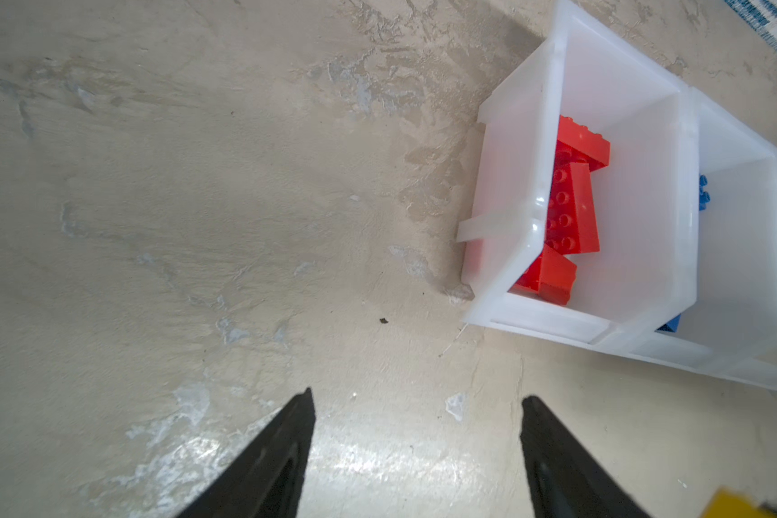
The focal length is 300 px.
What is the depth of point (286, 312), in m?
0.175
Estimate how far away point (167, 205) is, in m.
0.161
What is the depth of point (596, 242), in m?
0.226
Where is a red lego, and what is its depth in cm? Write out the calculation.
Location: (570, 230)
Edge pixels: (562, 165), (573, 254)
Apparent size = √((573 - 562)² + (254 - 165)²) = 90 px
Physical size ≈ 6.3 cm
Distance = focal length × physical size / apparent size = 300 × 6.3 / 90 = 21.0 cm
